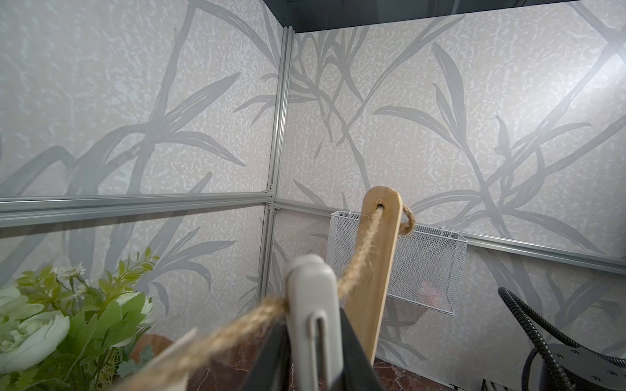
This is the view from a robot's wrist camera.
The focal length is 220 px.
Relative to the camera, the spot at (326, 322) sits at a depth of 6.6 cm.
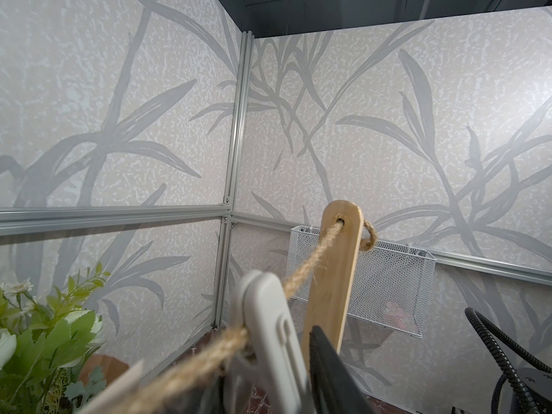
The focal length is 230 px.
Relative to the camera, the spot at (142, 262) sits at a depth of 53.5 cm.
